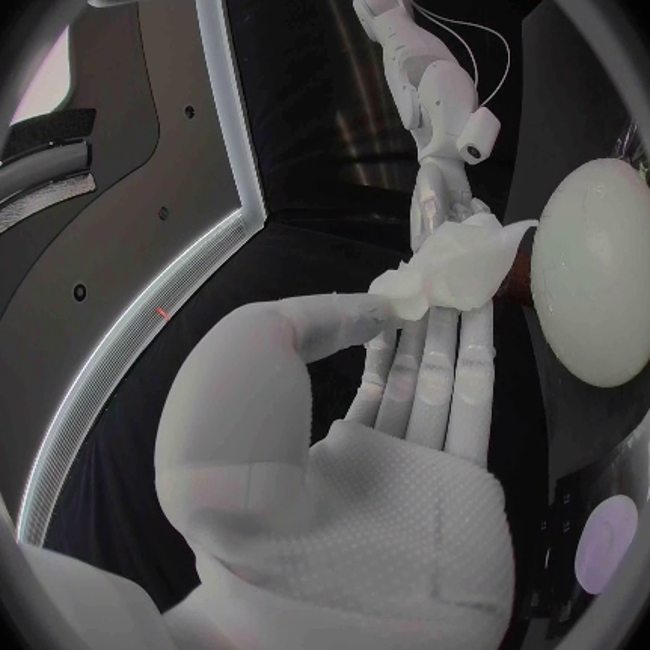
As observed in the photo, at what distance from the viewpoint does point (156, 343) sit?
41.20 inches

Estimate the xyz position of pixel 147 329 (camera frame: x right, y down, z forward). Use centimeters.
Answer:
(-112.6, 1.9, 100.7)

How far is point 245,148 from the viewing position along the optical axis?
49.97 inches

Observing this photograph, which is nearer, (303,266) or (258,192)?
(303,266)

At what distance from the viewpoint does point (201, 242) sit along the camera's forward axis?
1.217 metres

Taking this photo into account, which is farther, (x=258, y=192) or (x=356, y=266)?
(x=258, y=192)

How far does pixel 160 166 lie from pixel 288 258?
3.071 ft

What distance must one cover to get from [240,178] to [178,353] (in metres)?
1.090

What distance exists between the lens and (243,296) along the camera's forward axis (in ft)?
3.674

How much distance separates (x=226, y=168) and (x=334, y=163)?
2.513 feet

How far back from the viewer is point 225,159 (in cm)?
117.5

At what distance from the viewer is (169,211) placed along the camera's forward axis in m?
0.973

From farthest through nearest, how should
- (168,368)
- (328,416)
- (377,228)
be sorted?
(377,228) > (168,368) > (328,416)

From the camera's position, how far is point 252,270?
4.120 feet

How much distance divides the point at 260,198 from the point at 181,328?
40.20 inches

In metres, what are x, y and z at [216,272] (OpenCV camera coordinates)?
(-0.793, -0.311, 1.355)

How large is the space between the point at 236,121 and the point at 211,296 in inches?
41.14

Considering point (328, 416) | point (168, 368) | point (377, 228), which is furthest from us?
point (377, 228)

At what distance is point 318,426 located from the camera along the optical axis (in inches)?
25.30

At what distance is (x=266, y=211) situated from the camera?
5.284 feet

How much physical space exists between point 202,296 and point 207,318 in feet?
0.772

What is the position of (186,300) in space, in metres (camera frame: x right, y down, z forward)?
(-0.954, -0.136, 1.217)
